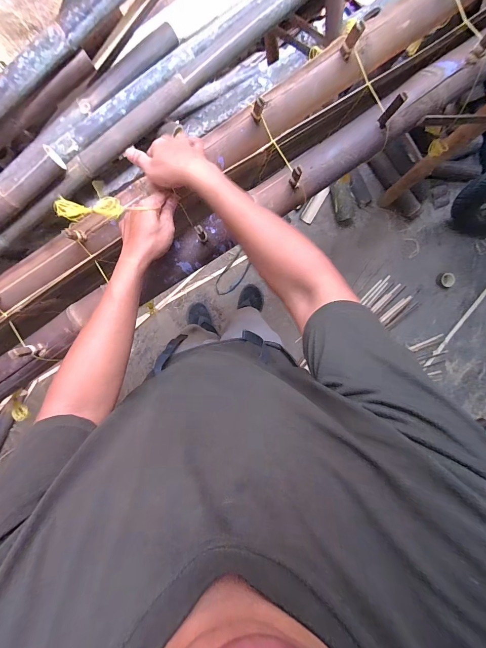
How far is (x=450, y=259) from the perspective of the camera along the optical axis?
1451 millimetres

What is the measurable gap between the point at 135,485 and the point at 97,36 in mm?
1296

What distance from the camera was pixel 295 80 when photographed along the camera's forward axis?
49.7 centimetres

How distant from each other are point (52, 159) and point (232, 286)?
2.805ft

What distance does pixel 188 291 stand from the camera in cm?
146.4

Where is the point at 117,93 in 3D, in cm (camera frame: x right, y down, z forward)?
(-39.7, -72.9, 91.8)

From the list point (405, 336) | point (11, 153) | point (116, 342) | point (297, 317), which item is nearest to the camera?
point (297, 317)

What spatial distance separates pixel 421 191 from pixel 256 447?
64.97 inches

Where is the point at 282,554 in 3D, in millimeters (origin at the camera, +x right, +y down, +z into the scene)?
(25, 143, 180)

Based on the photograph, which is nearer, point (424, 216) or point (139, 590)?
point (139, 590)

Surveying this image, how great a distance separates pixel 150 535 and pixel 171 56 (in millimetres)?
1214

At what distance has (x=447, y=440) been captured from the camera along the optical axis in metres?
0.200

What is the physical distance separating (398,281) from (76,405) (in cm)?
157.3

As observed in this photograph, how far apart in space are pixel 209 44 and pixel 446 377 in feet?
6.093

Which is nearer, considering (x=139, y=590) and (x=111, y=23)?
(x=139, y=590)

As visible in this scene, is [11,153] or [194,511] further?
[11,153]

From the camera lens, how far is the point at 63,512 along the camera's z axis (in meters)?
0.224

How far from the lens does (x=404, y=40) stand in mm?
499

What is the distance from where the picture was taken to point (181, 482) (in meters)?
0.232

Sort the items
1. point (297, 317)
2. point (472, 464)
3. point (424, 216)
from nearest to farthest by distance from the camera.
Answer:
point (472, 464), point (297, 317), point (424, 216)

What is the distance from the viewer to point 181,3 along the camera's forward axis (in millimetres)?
1069

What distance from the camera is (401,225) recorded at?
1466mm

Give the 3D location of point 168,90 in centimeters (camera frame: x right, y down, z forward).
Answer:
(-23.1, -72.6, 90.2)
